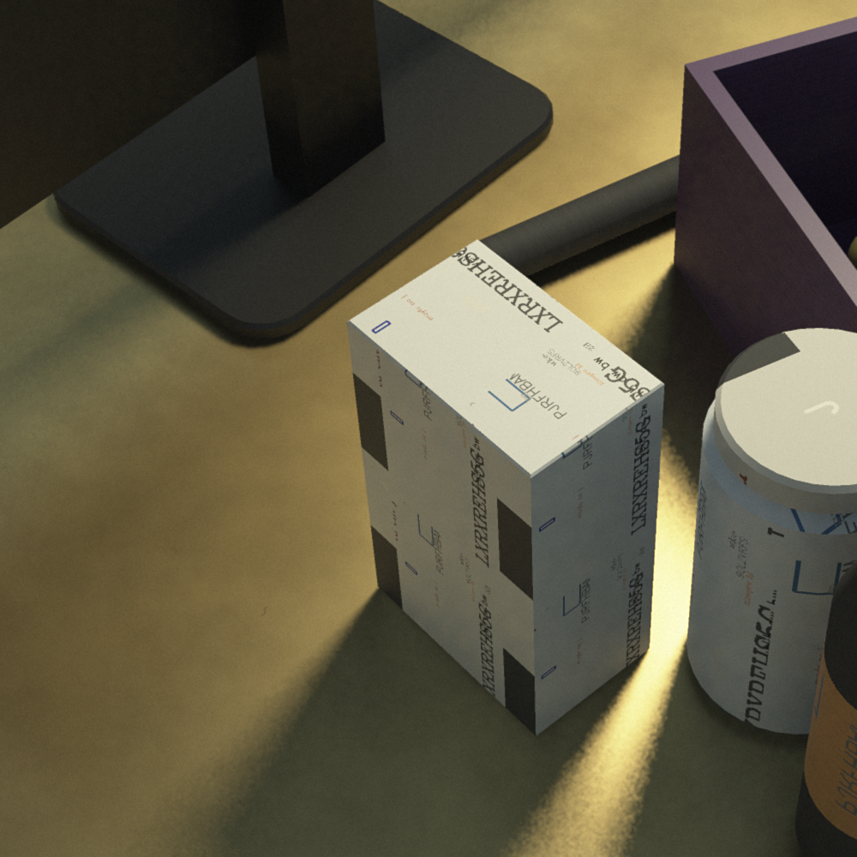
Q: Which is at less depth: the spot at [423, 183] or the box located at [509, 480]?
A: The box located at [509, 480]
Q: From the camera, how far is the spot at [536, 281]?
A: About 967 mm
Q: How far does the monitor located at [216, 157] lie from the point of view of this shot?
A: About 1023 mm
Q: Quick one: depth of the spot at [752, 505]?
A: About 701 mm
Q: How far is the spot at [758, 296] located from the spot at [814, 120]?
A: About 99 mm
Q: Camera-to-spot at [497, 392] range?
A: About 704 mm
Q: Please identify which of the spot at [443, 399] and the spot at [758, 296] is nearest the camera.
A: The spot at [443, 399]
Q: How far does the monitor located at [216, 157] sit from the spot at [536, 281]?
A: About 181 mm
